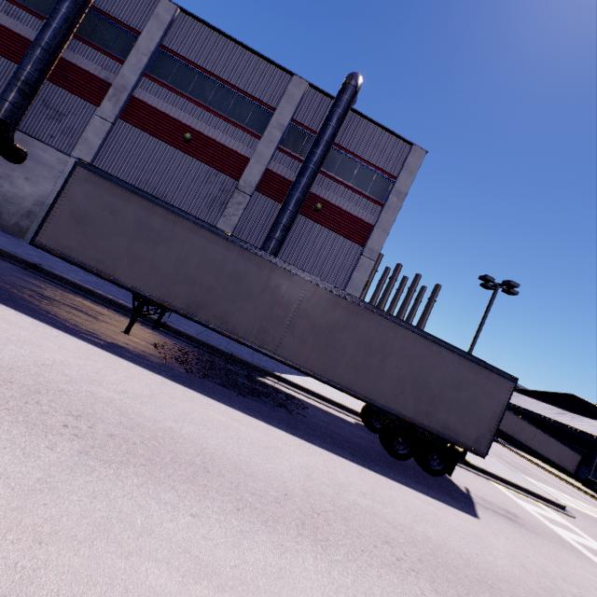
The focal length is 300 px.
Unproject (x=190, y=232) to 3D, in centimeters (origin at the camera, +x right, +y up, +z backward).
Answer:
(-323, 197, -896)

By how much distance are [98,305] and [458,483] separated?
13.8 meters

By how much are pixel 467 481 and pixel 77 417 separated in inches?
490

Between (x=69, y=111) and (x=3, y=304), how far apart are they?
47.1ft

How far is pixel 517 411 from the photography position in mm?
50125

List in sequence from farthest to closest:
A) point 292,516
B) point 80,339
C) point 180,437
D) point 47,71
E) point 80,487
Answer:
1. point 47,71
2. point 80,339
3. point 180,437
4. point 292,516
5. point 80,487

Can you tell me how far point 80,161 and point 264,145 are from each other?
10228mm

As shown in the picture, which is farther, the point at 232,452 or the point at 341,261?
the point at 341,261

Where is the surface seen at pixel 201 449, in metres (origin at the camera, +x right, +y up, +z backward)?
(-1.56, -2.41, -4.78)

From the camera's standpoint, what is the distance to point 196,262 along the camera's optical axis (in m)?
8.95

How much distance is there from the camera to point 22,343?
212 inches

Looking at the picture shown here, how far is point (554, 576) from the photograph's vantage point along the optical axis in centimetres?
642

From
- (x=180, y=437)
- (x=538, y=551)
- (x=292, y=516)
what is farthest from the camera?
(x=538, y=551)

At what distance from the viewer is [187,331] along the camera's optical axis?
11.9 m

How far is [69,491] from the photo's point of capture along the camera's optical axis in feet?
9.73

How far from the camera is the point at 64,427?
380 cm

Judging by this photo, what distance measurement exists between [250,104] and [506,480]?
75.5 ft

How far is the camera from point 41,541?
2.41 m

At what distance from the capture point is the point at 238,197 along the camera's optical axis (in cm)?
1645

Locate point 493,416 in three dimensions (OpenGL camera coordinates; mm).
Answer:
(6358, -3839, -9711)

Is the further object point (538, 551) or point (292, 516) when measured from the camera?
point (538, 551)

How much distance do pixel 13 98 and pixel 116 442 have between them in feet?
59.2

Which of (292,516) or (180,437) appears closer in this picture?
(292,516)
